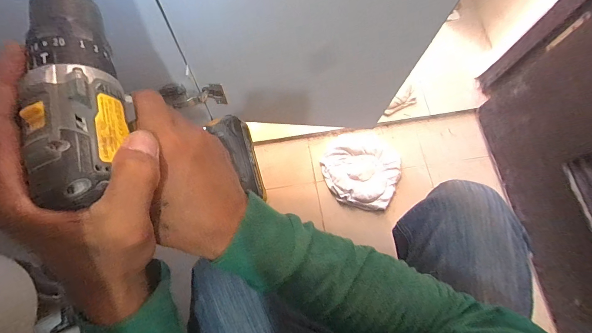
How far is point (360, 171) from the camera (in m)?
0.776
